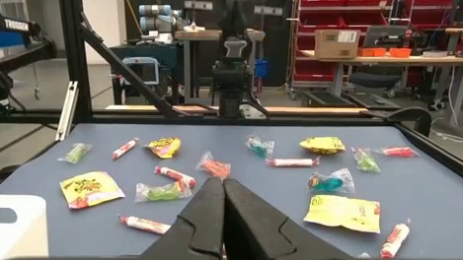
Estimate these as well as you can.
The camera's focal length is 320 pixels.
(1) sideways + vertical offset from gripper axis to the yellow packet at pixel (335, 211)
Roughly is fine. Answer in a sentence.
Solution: It's 17 cm right and 18 cm down.
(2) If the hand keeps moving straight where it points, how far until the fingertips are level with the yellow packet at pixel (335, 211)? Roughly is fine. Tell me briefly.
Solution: The yellow packet at pixel (335, 211): 25 cm.
